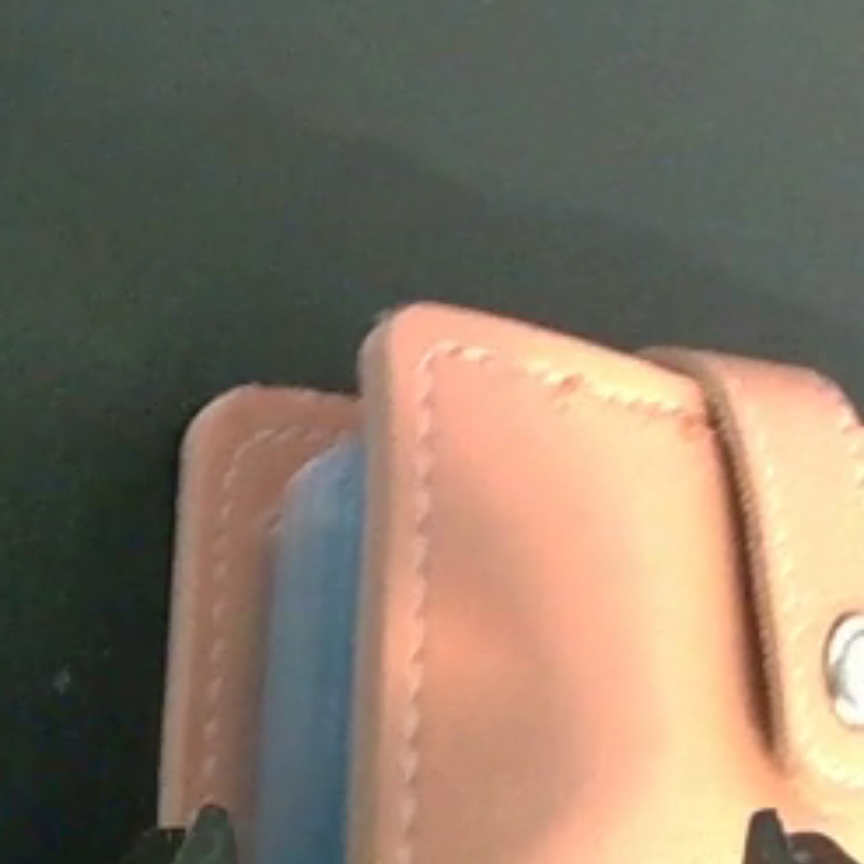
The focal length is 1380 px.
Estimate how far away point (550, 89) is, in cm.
14.3
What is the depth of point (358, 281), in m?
0.125
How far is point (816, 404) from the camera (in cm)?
13.4
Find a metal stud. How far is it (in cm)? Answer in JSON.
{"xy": [862, 666], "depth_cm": 12.9}
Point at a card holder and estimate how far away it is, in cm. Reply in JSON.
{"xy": [568, 729], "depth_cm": 10.7}
